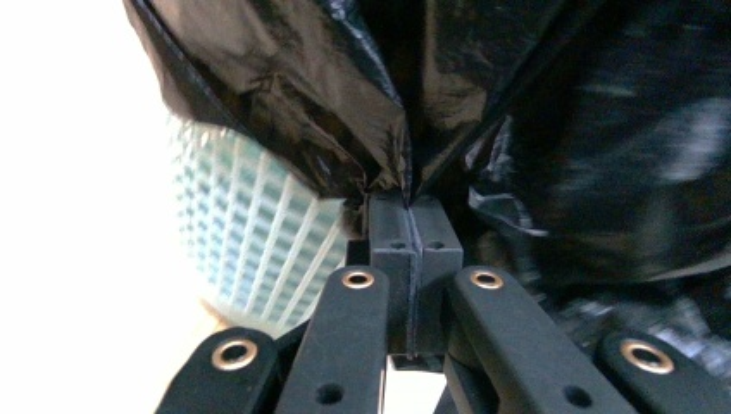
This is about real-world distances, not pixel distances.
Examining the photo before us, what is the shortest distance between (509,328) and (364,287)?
0.026 meters

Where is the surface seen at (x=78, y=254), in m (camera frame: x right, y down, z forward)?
(-0.164, 0.028, 0.213)

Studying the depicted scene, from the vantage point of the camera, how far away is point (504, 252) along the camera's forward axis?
0.310ft

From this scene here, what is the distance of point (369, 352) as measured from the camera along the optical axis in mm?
56

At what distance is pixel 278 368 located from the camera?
59mm

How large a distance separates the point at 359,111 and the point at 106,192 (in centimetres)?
23.1

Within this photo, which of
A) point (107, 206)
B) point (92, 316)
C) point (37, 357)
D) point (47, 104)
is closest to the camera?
point (37, 357)

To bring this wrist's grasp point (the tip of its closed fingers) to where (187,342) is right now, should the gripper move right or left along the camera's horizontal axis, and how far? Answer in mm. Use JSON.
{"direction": "left", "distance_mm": 108}

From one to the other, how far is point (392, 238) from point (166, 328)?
0.177m

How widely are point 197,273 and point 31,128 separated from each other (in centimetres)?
17.1

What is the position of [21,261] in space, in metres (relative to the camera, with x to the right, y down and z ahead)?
(-0.183, 0.029, 0.198)

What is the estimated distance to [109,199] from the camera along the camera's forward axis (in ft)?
0.807

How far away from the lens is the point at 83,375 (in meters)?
0.175

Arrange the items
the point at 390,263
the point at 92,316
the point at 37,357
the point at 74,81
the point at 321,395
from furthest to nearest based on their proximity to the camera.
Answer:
the point at 74,81
the point at 92,316
the point at 37,357
the point at 390,263
the point at 321,395

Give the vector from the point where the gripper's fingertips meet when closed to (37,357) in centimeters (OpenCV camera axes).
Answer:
(-16.3, 6.4, 6.0)

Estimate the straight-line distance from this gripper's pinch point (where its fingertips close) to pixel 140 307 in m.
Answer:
0.172

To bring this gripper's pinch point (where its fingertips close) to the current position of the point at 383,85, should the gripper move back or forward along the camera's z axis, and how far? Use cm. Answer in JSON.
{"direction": "back", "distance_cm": 2.5}

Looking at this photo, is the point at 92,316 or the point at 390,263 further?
the point at 92,316

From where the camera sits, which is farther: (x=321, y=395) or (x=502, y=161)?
(x=502, y=161)

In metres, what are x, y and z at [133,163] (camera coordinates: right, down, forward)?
(-0.171, -0.032, 0.276)

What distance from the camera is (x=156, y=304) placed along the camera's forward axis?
21.1cm

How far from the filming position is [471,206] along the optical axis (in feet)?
0.311

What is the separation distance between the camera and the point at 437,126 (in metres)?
0.090

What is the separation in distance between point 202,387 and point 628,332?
0.218 ft

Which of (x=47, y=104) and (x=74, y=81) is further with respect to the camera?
(x=74, y=81)

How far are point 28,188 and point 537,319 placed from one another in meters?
0.290

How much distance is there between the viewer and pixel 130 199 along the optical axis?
9.94 inches
